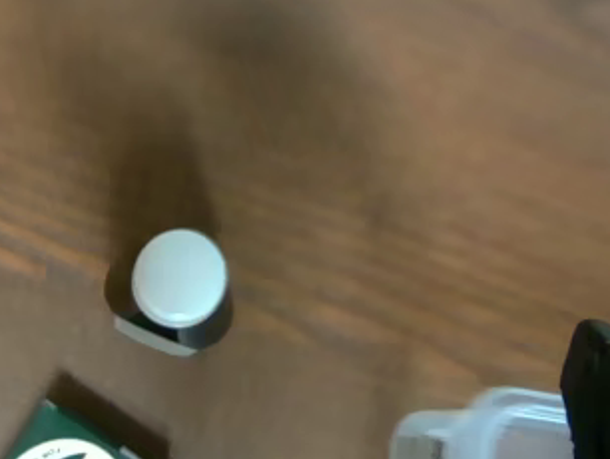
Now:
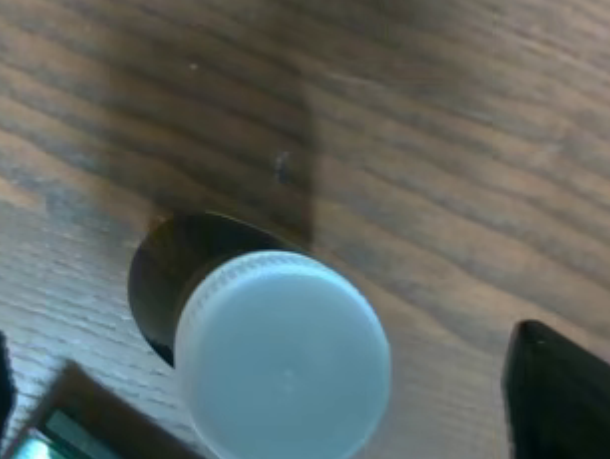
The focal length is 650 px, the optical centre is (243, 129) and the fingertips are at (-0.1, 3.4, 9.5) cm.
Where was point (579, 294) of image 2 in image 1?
[391, 309]
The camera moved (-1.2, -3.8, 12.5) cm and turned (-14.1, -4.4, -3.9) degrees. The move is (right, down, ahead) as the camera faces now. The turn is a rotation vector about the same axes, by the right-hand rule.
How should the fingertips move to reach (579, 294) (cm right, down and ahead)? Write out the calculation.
In image 1: (391, 309)
Lens distortion: small
With the camera's turn undone = (391, 309) rotated by (14.1, 4.4, 3.9) degrees = (431, 158)
Parallax in x = 431 - 579 = -148 px
Pixels from centre = 431 - 243 = 188 px
Depth = (focal length * move right - pixels from centre * move ahead) / parallax = (650 * (-1.2) - 188 * 12.5) / (-148) = (-780 - 2350) / (-148) = -3130 / (-148) = 21.1 cm
Right of the camera = (x - centre x) * depth / focal length = (579 - 243) * 21.1 / 650 = 10.9 cm
Down from the camera = (y - centre y) * depth / focal length = (294 - 129) * 21.1 / 650 = 5.4 cm
Offset = (right, down, depth) - fingertips = (10.9, 5.4, 21.1) - (-0.1, 3.4, 9.5) = (11.0, 2.0, 11.6) cm
Between the fingers? no
